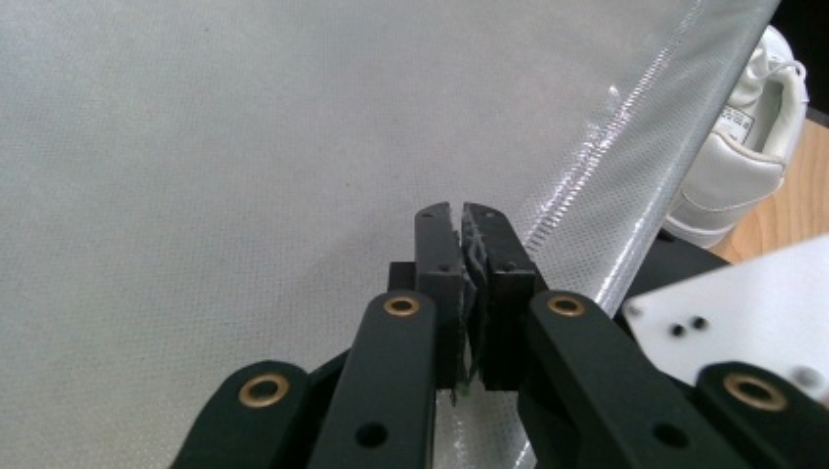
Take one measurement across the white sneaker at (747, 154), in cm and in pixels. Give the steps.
Actual span ≈ 14.6 cm
Endpoints: (698, 245), (797, 63)
Span in pixels = √((797 − 698)² + (245 − 63)²) = 207 px
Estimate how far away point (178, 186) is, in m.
0.170
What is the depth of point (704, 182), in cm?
27.3
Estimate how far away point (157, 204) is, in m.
0.166
